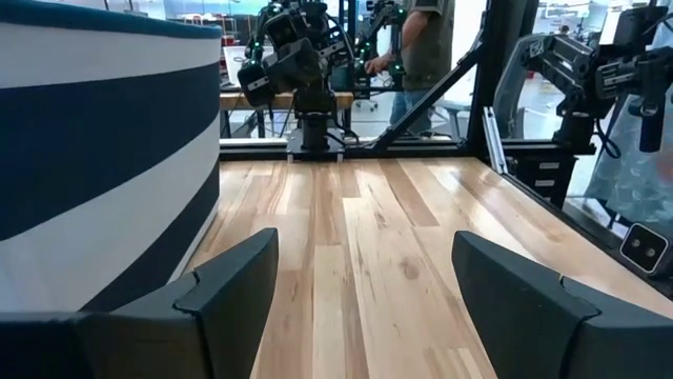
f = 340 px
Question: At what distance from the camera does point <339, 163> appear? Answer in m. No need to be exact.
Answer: About 0.70 meters

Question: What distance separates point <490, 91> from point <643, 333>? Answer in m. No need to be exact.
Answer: About 0.80 meters

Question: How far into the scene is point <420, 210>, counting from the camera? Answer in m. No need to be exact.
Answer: About 0.51 meters

